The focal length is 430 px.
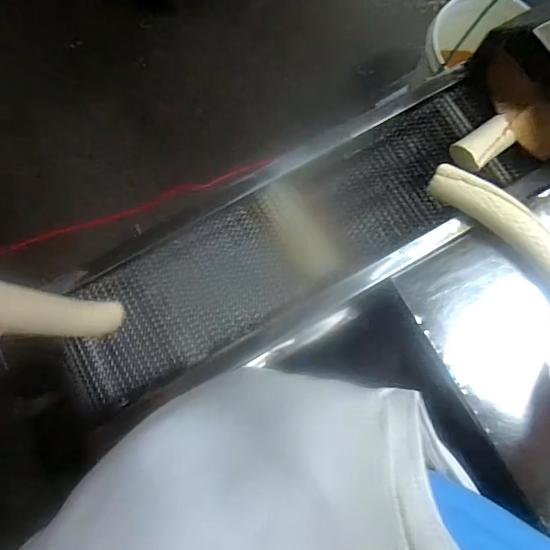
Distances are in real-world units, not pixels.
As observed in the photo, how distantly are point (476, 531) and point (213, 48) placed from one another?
1.830m

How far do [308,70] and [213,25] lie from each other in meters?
0.434

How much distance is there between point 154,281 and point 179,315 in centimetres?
6.0

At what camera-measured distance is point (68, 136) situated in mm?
1590

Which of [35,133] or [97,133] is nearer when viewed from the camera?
[35,133]

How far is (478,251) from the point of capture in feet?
1.890

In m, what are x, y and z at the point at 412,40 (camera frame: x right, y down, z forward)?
(0.575, -0.986, 1.804)

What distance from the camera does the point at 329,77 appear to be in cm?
185.9

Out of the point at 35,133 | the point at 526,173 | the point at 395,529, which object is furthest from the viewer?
the point at 35,133

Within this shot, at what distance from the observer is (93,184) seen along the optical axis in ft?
5.701

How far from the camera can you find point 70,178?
1.658 meters

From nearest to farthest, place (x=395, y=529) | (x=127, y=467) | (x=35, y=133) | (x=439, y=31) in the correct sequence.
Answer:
(x=395, y=529) < (x=127, y=467) < (x=439, y=31) < (x=35, y=133)

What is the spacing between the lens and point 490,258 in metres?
0.578

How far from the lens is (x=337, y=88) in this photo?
1866 mm

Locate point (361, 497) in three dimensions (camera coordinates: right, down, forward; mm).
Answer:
(43, 112, 224)

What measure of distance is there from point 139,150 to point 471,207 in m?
1.548

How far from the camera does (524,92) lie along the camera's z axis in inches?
23.60

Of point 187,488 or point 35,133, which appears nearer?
point 187,488

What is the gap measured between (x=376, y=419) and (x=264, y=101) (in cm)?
180.2

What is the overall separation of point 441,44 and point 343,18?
2.506 ft

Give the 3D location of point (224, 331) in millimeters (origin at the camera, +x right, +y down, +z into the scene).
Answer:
(-68, 76, 579)

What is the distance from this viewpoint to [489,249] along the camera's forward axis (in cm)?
57.6
